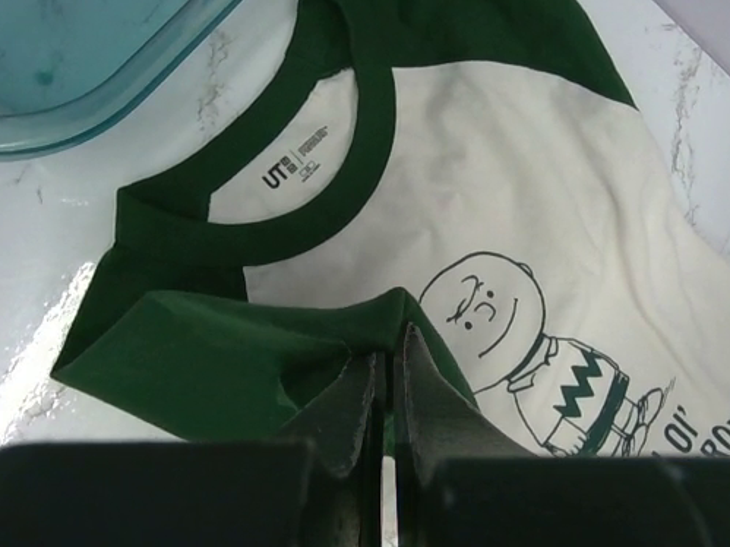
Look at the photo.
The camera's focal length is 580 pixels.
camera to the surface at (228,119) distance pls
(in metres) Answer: 0.336 m
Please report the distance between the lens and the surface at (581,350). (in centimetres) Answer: 40.0 cm
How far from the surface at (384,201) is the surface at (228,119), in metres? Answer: 0.104 m
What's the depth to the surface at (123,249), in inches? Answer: 12.3 in
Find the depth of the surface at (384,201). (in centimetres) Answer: 36.0 cm
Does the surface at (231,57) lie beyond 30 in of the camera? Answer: No
